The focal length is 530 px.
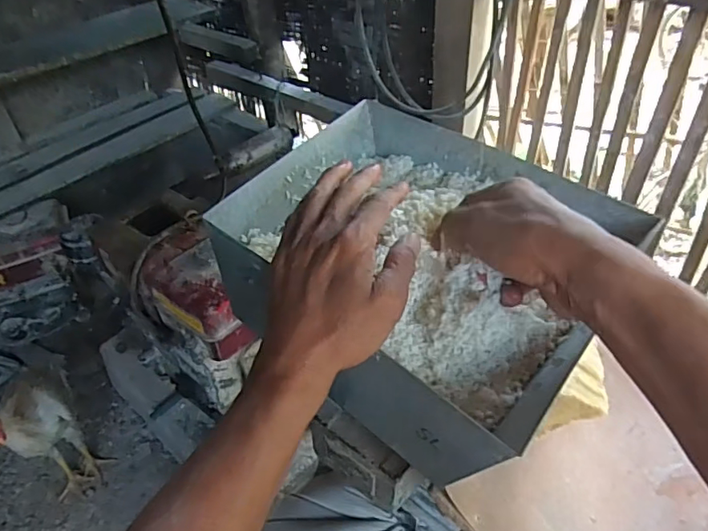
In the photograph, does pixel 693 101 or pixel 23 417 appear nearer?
pixel 693 101

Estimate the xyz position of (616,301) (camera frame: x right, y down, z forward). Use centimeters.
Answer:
(13.1, 1.8, 27.2)

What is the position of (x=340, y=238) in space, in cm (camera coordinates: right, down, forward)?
(-0.9, -1.7, 32.6)

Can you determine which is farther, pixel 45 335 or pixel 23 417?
pixel 45 335

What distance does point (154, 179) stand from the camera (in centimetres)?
194.5

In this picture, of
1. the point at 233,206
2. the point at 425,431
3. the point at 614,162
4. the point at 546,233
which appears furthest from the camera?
the point at 614,162

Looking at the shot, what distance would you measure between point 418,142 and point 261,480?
33.7 centimetres

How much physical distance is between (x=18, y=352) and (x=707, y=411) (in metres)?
1.891

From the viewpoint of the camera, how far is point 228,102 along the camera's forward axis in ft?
5.853

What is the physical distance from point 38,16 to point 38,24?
0.023 meters

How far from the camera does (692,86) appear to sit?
92.6cm

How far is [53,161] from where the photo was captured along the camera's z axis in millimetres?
1567

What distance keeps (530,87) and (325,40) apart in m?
0.541

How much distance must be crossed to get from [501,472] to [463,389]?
0.143 m

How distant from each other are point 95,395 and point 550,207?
166.7 centimetres

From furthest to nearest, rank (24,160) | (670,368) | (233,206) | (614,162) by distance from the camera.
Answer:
(24,160), (614,162), (233,206), (670,368)

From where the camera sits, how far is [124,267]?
3.685 ft

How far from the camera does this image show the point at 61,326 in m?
1.680

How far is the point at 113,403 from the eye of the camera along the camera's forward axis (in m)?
1.556

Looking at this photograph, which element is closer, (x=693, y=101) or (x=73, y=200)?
(x=693, y=101)

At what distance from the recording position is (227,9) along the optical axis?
1.550 meters

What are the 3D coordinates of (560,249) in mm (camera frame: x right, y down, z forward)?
(109, -8, 286)

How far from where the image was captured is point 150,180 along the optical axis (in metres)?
1.930
